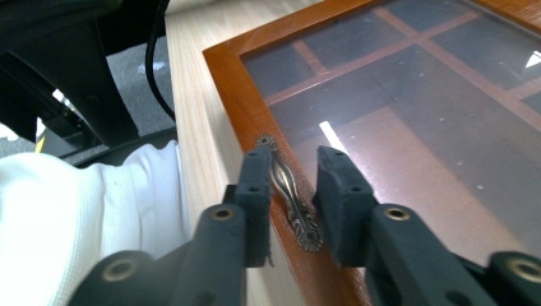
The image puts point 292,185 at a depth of 0.126 m.
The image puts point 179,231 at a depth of 0.269 m.
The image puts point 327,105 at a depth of 0.192 m.
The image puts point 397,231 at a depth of 0.065 m.
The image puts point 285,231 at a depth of 0.106 m.
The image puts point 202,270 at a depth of 0.053 m.
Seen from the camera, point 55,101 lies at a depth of 1.218 m.
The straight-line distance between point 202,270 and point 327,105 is 0.159 m.
